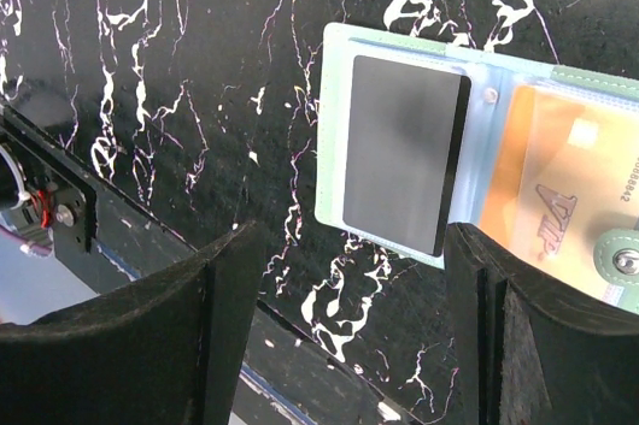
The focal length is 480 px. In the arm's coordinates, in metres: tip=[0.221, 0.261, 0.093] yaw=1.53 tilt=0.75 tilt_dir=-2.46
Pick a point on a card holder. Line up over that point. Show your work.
Card holder: pixel (439, 135)
Going straight down, the gripper lands at: (441, 169)
Error right in the image ≈ -0.002 m
Error up in the image ≈ 0.015 m
Image right, in the arm's axes = (cos(yaw), sin(yaw)) = (cos(1.53), sin(1.53)) = (0.041, 0.999)
Image up, in the arm's axes = (-sin(yaw), cos(yaw)) = (-0.999, 0.041)
Move = error right × image right + error up × image up = -0.002 × (0.041, 0.999) + 0.015 × (-0.999, 0.041) = (-0.015, -0.001) m
Goal = tip + move = (0.221, 0.261) + (-0.015, -0.001) = (0.206, 0.260) m
Distance to move = √((-0.015)² + (-0.001)²) = 0.015 m
Lined up before the move (within 0.02 m)? 0.015 < 0.02, so yes
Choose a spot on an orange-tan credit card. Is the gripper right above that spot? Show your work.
Orange-tan credit card: pixel (580, 163)
Going straight down, the gripper lands at: (441, 169)
Error right in the image ≈ 0.056 m
Error up in the image ≈ 0.012 m
Image right, in the arm's axes = (cos(yaw), sin(yaw)) = (cos(1.53), sin(1.53)) = (0.041, 0.999)
Image up, in the arm's axes = (-sin(yaw), cos(yaw)) = (-0.999, 0.041)
Move = error right × image right + error up × image up = 0.056 × (0.041, 0.999) + 0.012 × (-0.999, 0.041) = (-0.010, 0.056) m
Goal = tip + move = (0.221, 0.261) + (-0.010, 0.056) = (0.211, 0.317) m
Distance to move = √((-0.010)² + 0.056²) = 0.057 m
Lined up (within 0.02 m)? 0.057 ≥ 0.02, so no
